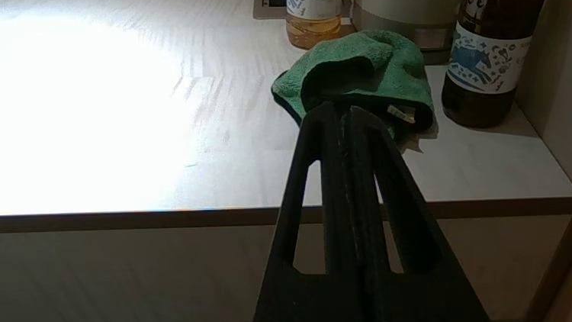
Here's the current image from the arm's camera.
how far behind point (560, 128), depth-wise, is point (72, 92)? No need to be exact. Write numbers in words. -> eleven centimetres
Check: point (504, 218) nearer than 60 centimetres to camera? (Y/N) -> Y
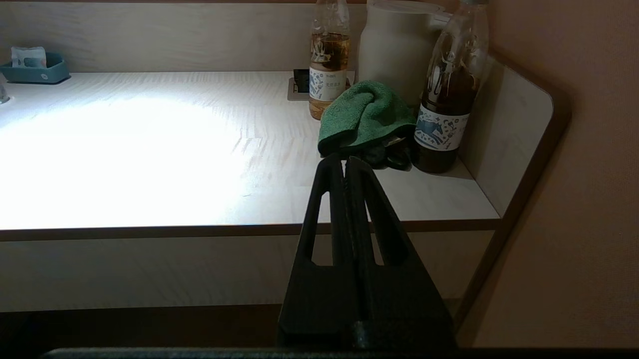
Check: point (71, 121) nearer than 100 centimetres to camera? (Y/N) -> Y
